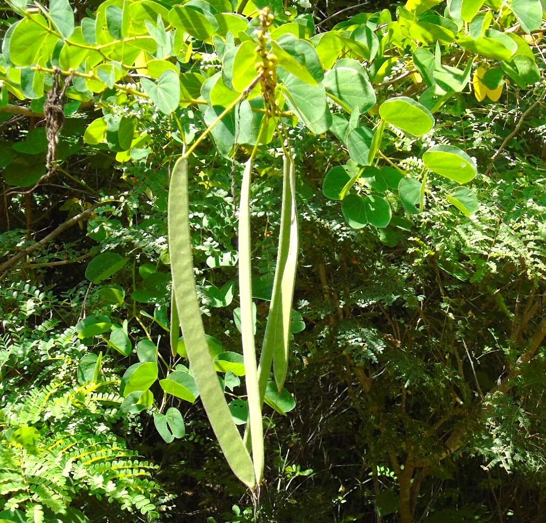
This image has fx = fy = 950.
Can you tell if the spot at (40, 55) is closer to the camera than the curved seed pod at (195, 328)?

No.

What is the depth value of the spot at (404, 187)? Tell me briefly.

Approximately 35.9 inches.

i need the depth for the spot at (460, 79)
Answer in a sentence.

That's 35.1 inches.

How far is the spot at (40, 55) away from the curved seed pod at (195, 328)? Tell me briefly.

Best guess: 13.4 inches.

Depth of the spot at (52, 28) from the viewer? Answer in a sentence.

Its depth is about 33.6 inches.

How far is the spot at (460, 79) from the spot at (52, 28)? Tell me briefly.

Roughly 14.9 inches in a straight line.

